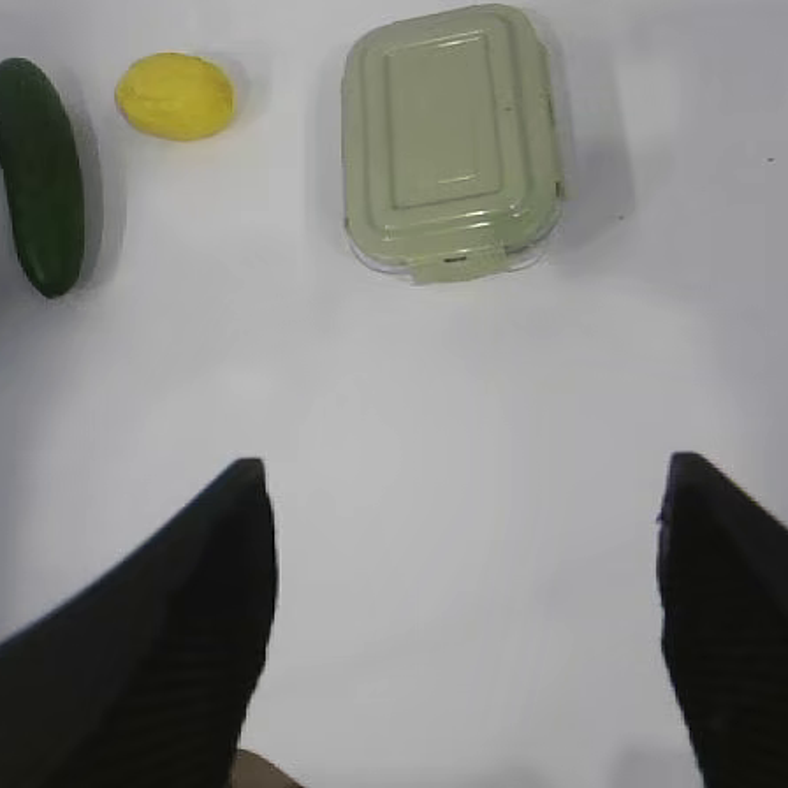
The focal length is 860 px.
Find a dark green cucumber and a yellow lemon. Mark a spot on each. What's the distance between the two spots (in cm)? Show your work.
Dark green cucumber: at (34, 138), depth ≈ 49.2 cm
Yellow lemon: at (178, 97), depth ≈ 49.1 cm
Gap in the image plane ≈ 8.4 cm
Depth gap = 49.2 − 49.1 = 0.1 cm
Straight-line distance = √(gap in the image plane² + depth gap²) = √(8.4² + 0.1²) = 8.4 cm
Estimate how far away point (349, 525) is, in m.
0.421
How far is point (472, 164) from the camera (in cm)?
41.0
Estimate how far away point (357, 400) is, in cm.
44.3
